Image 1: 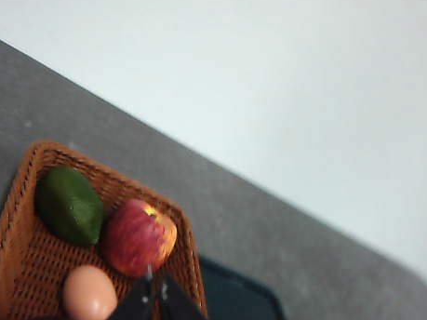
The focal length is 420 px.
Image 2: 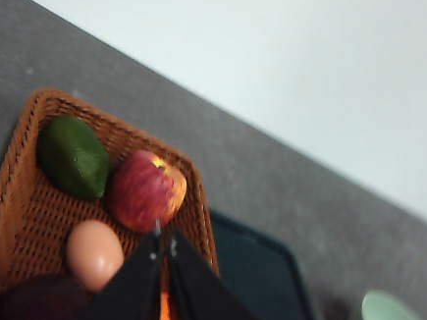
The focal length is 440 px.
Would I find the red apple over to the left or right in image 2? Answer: Left.
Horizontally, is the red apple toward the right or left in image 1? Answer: Left.
